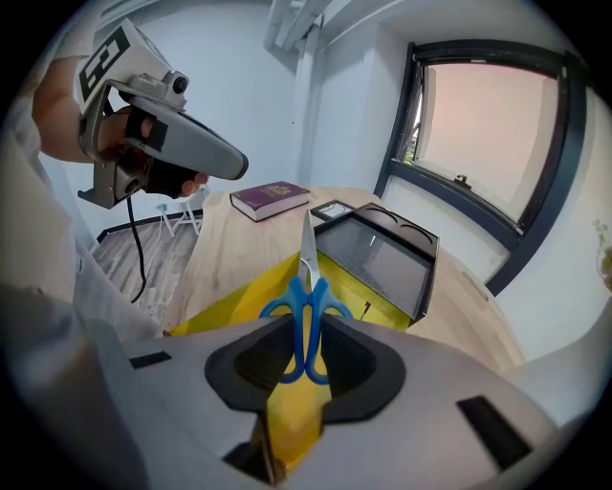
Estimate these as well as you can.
Point (412, 159) is it farther from camera than point (415, 320)?
A: No B: Yes
Answer:
B: Yes
Checking: how far is point (415, 320) from point (332, 275)?
A: 148 millimetres B: 76 millimetres
Answer:
A: 148 millimetres
quick q: point (408, 272) under 400 millimetres from the cam?
A: Yes B: No
Answer:
A: Yes
